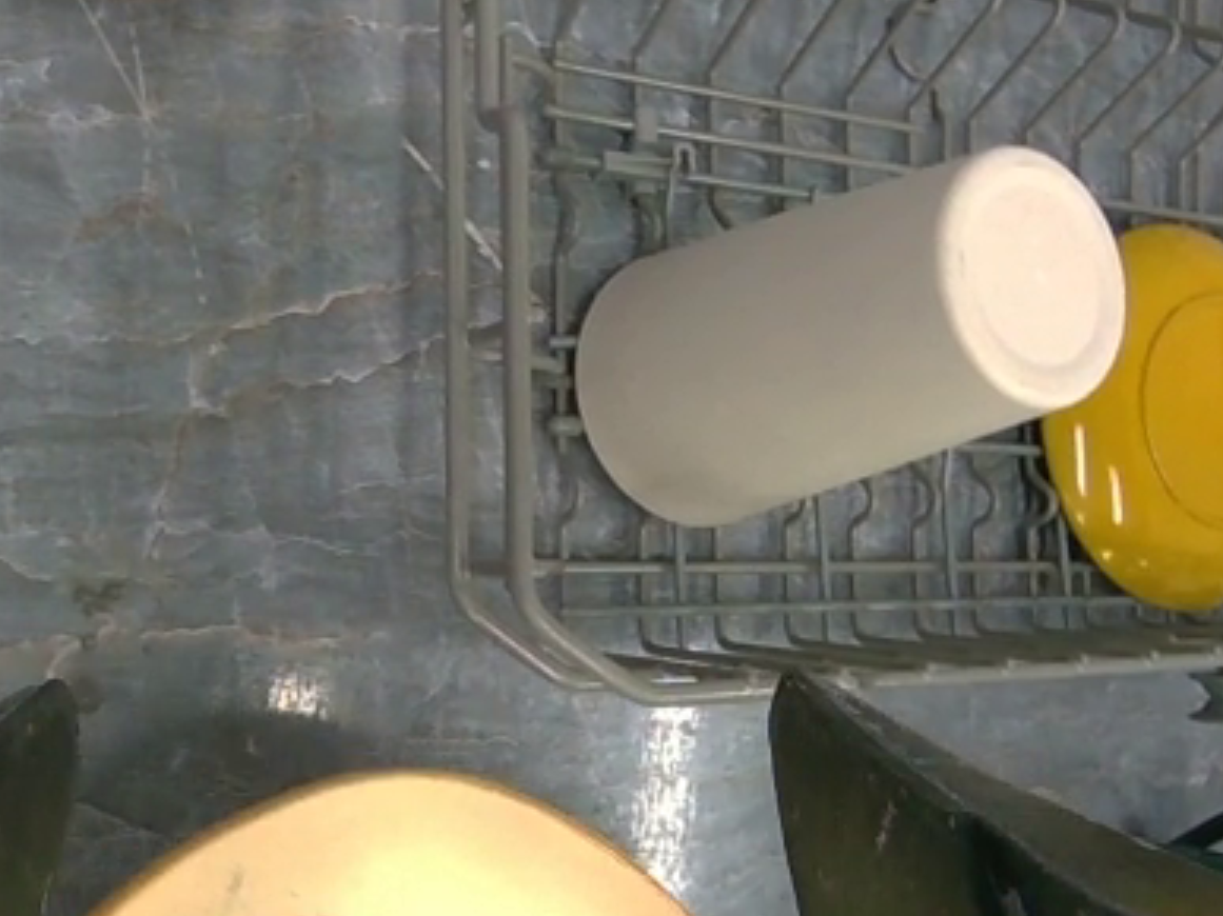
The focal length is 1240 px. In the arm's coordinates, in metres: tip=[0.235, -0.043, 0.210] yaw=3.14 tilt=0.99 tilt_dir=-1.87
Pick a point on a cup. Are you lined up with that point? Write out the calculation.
Cup: at (813, 349)
Where the gripper would land if lowered vertically: (133, 653)
Error right in the picture ≈ 0.143 m
Error up in the picture ≈ 0.073 m
Picture right, in the arm's axes = (cos(yaw), sin(yaw)) = (cos(3.14), sin(3.14)) = (-1.000, 0.002)
Picture up, in the arm's axes = (-sin(yaw), cos(yaw)) = (-0.002, -1.000)
Move = error right × picture right + error up × picture up = 0.143 × (-1.000, 0.002) + 0.073 × (-0.002, -1.000) = (-0.143, -0.073) m
New position = tip + move = (0.235, -0.043) + (-0.143, -0.073) = (0.092, -0.116) m
Distance to move = √((-0.143)² + (-0.073)²) = 0.161 m
Lined up (within 0.02 m)? 0.161 ≥ 0.02, so no
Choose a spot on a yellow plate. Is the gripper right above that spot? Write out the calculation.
Yellow plate: at (1186, 459)
Where the gripper would land if lowered vertically: (133, 653)
Error right in the picture ≈ 0.382 m
Error up in the picture ≈ 0.065 m
Picture right, in the arm's axes = (cos(yaw), sin(yaw)) = (cos(3.14), sin(3.14)) = (-1.000, 0.002)
Picture up, in the arm's axes = (-sin(yaw), cos(yaw)) = (-0.002, -1.000)
Move = error right × picture right + error up × picture up = 0.382 × (-1.000, 0.002) + 0.065 × (-0.002, -1.000) = (-0.382, -0.064) m
New position = tip + move = (0.235, -0.043) + (-0.382, -0.064) = (-0.147, -0.107) m
Distance to move = √((-0.382)² + (-0.064)²) = 0.387 m
Lined up (within 0.02 m)? 0.387 ≥ 0.02, so no
